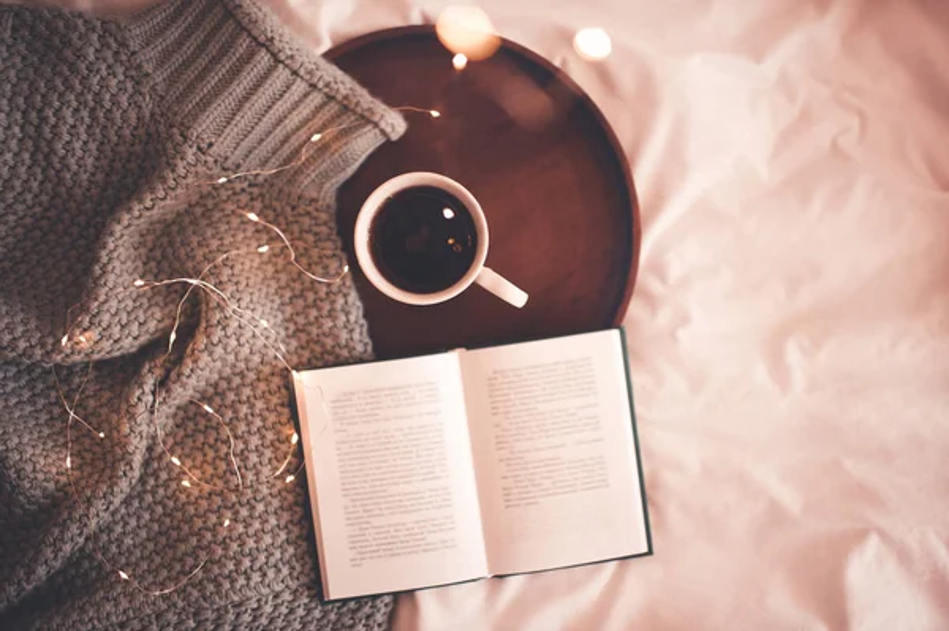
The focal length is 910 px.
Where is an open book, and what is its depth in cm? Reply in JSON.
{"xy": [472, 465], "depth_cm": 69.2}
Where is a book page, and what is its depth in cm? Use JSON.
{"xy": [389, 476], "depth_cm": 68.6}
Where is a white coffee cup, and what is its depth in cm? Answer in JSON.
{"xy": [468, 275], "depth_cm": 63.4}
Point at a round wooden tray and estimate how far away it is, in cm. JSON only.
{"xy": [513, 184], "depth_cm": 68.1}
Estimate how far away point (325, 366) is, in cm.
67.2
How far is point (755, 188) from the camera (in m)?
0.764
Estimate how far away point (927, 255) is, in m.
0.765
